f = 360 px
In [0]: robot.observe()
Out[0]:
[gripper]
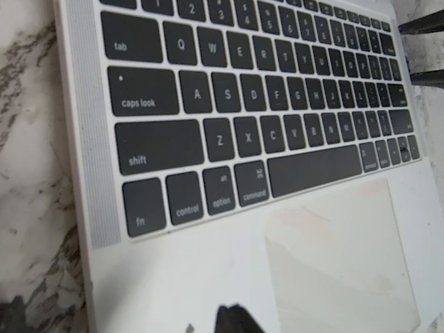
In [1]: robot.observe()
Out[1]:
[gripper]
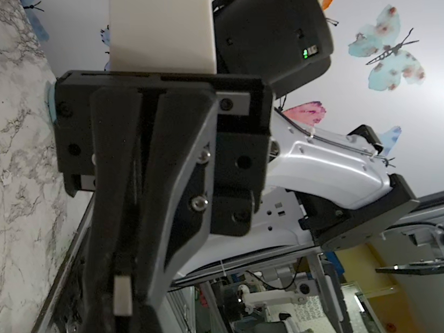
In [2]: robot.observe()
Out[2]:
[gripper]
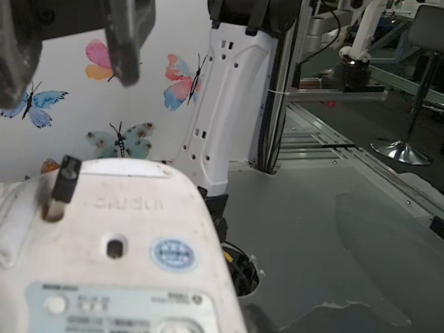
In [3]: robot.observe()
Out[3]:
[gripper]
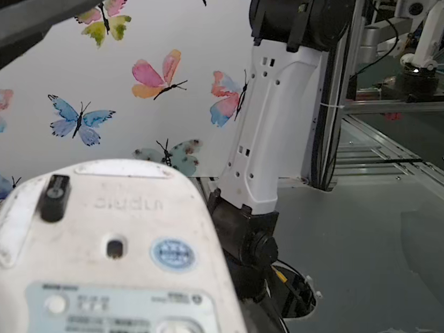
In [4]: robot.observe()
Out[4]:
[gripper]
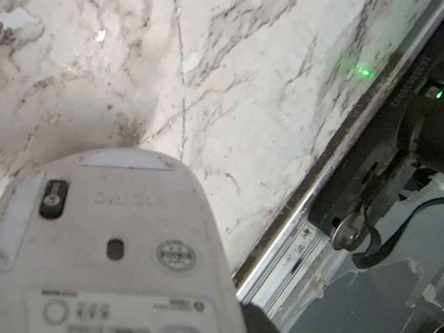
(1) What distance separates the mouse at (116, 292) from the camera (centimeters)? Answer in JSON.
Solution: {"result_cm": 7.2}
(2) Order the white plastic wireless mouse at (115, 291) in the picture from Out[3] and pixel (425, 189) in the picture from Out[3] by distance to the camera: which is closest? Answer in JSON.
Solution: {"result": "white plastic wireless mouse at (115, 291) in the picture from Out[3]"}
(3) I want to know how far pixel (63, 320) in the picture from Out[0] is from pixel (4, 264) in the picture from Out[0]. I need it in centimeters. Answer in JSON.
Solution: {"result_cm": 2.4}
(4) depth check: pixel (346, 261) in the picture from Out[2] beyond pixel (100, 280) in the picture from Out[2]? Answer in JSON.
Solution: {"result": true}
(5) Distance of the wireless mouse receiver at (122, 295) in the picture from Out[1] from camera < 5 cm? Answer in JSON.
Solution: {"result": false}
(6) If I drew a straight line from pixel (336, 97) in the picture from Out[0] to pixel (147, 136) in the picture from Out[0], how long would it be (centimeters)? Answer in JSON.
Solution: {"result_cm": 15.2}
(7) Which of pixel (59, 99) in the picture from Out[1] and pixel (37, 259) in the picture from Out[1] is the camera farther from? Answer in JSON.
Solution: {"result": "pixel (37, 259) in the picture from Out[1]"}
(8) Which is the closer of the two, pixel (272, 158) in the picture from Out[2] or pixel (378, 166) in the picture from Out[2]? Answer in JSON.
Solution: {"result": "pixel (272, 158) in the picture from Out[2]"}
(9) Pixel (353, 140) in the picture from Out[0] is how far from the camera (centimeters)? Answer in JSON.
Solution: {"result_cm": 25.3}
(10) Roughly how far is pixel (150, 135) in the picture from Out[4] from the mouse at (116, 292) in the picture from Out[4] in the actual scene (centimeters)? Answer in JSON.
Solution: {"result_cm": 8.6}
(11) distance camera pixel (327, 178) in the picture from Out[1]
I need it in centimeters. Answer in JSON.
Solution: {"result_cm": 38.3}
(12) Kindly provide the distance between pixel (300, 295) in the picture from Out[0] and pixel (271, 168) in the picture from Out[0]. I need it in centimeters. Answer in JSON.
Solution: {"result_cm": 5.7}
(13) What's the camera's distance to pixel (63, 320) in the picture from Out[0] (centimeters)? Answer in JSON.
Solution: {"result_cm": 10.4}
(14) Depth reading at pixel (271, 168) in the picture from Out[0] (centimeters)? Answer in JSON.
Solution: {"result_cm": 18.2}
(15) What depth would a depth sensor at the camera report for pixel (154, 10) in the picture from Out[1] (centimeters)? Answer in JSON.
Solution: {"result_cm": 12.3}
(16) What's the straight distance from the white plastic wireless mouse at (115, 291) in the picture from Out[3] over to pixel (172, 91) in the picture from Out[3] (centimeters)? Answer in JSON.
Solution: {"result_cm": 69.2}
